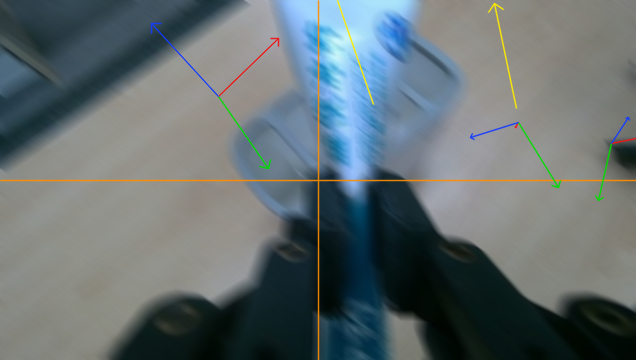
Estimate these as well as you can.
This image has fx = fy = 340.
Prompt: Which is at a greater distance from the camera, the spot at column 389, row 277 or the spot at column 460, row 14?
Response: spot at column 460, row 14

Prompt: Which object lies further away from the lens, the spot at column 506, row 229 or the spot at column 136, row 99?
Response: spot at column 136, row 99

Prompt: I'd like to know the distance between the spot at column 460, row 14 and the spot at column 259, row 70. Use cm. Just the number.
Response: 23.3

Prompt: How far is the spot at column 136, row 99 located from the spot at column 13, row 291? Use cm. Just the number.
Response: 22.0

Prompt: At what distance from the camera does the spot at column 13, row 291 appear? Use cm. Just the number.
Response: 31.1

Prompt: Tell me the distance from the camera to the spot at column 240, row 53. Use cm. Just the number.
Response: 38.7

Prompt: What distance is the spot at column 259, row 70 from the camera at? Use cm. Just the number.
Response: 37.5

